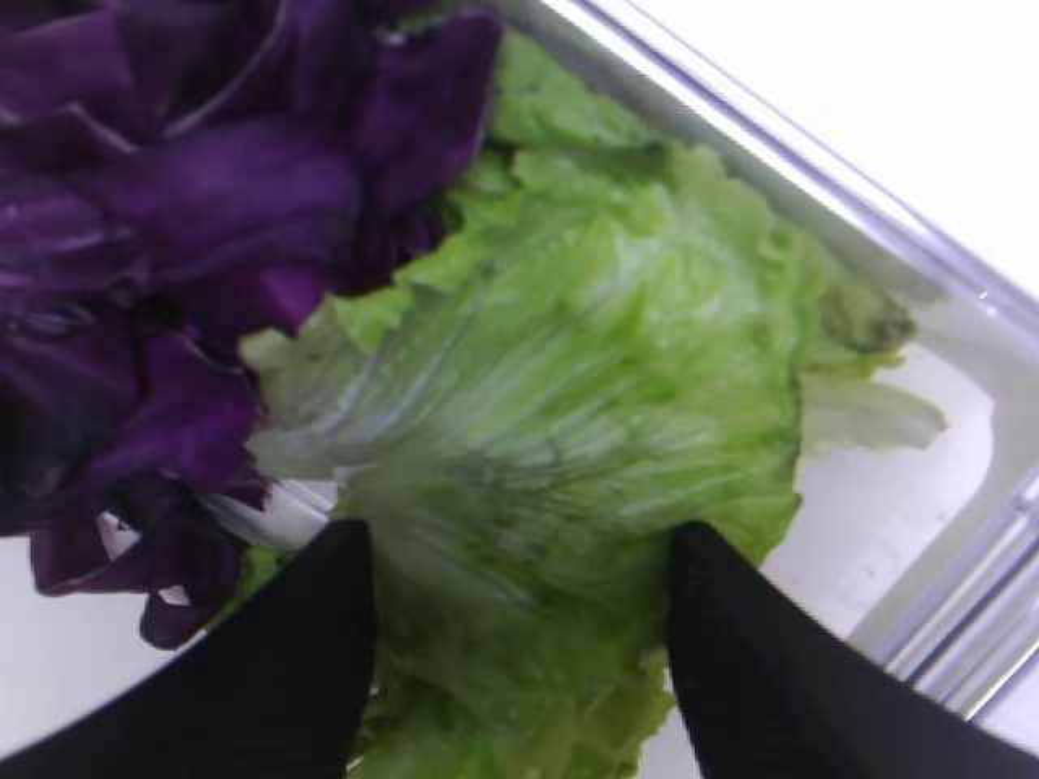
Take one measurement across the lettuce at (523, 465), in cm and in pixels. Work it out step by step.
Actual size ≈ 8.5 cm
Edges: (382, 629), (757, 194)
Size in pixels = √((757 - 382)² + (629 - 194)²) = 574 px
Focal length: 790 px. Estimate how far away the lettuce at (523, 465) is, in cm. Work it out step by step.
Distance = focal length · actual size / size in pixels = 790 · 8.5 / 574 = 11.7 cm
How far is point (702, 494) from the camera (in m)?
0.115
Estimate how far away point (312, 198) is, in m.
0.105
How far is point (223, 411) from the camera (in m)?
0.131
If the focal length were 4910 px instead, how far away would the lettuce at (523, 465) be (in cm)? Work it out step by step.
Distance = focal length · actual size / size in pixels = 4910 · 8.5 / 574 = 72.7 cm
